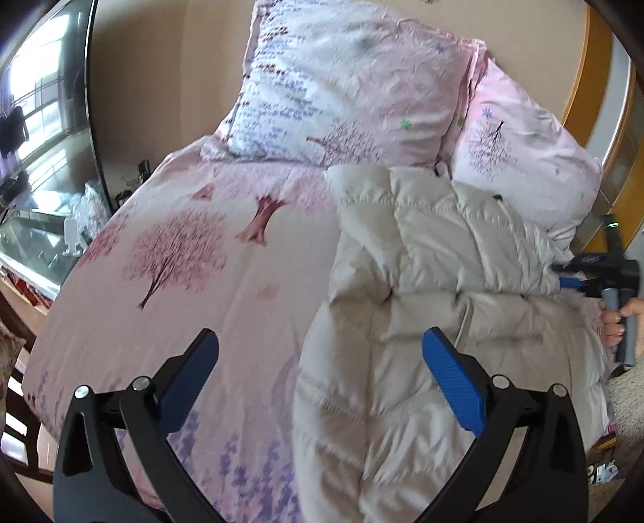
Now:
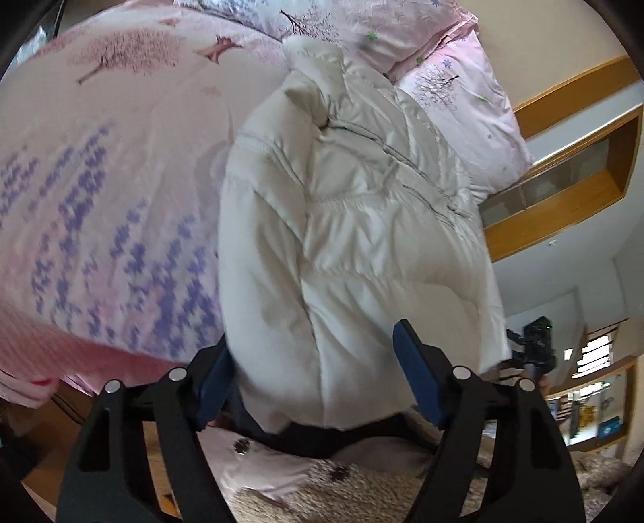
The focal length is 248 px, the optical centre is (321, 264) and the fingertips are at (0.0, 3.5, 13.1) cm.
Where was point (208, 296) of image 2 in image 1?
[296, 495]
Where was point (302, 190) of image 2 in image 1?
[363, 419]
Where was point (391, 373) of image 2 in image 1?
out of view
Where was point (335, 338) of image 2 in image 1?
out of view
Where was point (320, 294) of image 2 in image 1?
[373, 507]
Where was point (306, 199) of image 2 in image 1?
[367, 425]
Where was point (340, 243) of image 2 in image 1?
[400, 453]
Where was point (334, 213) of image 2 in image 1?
[396, 426]
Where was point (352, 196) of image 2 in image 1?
[415, 398]
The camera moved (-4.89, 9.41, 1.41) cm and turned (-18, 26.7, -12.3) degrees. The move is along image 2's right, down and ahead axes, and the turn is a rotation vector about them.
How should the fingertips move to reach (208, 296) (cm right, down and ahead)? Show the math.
Match in image 1: (296, 495)
Lens distortion: too large to triangulate
Estimated depth ≈ 11.9 cm
Right of the camera ≈ -5.9 cm
Down from the camera ≈ 1.7 cm
Offset = (right, down, depth) - fingertips = (-5.9, 1.7, 11.9) - (0.0, 3.5, 13.1) = (-5.9, -1.8, -1.2) cm
If I closed now, would that point be between the fingertips? no
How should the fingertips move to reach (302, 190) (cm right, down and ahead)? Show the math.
Match in image 1: (363, 419)
Lens distortion: too large to triangulate
Estimated depth ≈ 13.8 cm
Right of the camera = (x - centre x) · depth / focal length = (302 - 321) · 13.8 / 248 = -1.1 cm
Down from the camera = (y - centre y) · depth / focal length = (190 - 264) · 13.8 / 248 = -4.1 cm
Offset = (right, down, depth) - fingertips = (-1.1, -4.1, 13.8) - (0.0, 3.5, 13.1) = (-1.1, -7.6, 0.7) cm
If I closed now, would that point be between the fingertips? no
